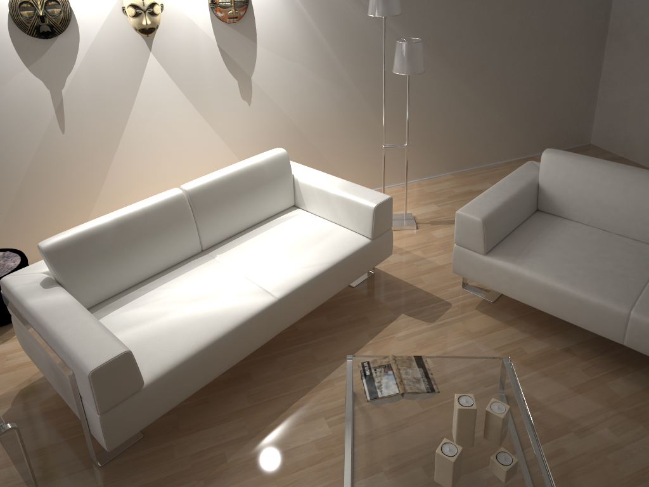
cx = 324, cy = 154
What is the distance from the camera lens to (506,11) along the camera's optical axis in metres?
4.35

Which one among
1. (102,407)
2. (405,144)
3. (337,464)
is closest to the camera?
(102,407)

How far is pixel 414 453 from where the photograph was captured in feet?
6.43

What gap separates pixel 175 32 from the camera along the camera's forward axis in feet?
11.4

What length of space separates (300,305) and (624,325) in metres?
1.47

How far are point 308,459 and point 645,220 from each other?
79.9 inches

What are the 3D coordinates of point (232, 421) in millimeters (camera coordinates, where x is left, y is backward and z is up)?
(402, -2422, -1163)

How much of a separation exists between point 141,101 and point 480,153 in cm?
280

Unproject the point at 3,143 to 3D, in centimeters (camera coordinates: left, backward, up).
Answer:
(192, -333, 7)

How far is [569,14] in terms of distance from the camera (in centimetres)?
459

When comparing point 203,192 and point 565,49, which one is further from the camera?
point 565,49

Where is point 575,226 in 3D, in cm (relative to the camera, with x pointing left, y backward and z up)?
(-139, -307, -39)

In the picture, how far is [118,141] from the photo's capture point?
3575 mm

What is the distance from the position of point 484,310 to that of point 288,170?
4.49ft

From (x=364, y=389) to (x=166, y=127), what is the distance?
2.19 metres

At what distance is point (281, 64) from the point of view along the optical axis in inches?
150

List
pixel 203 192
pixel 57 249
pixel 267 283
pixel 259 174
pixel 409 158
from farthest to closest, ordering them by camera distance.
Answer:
pixel 409 158
pixel 259 174
pixel 203 192
pixel 267 283
pixel 57 249

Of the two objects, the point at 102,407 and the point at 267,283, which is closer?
the point at 102,407

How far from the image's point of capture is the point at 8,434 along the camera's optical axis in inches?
94.5

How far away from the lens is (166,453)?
2288 millimetres

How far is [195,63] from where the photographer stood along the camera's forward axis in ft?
11.8

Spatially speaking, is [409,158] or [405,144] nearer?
[405,144]

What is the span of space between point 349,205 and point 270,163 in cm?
54
